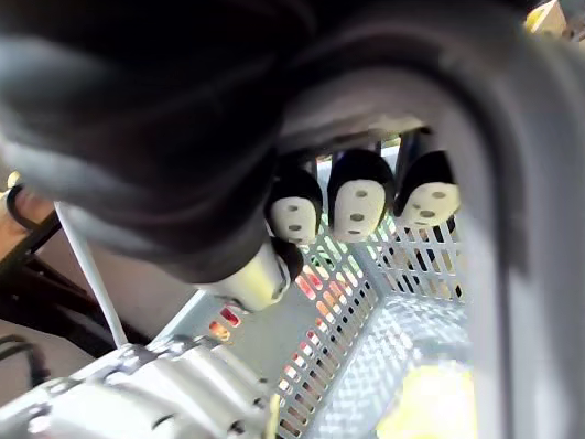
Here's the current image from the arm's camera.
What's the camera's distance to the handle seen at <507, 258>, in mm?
54
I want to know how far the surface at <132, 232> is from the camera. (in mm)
69
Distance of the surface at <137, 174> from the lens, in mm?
58
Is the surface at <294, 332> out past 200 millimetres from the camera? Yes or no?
yes
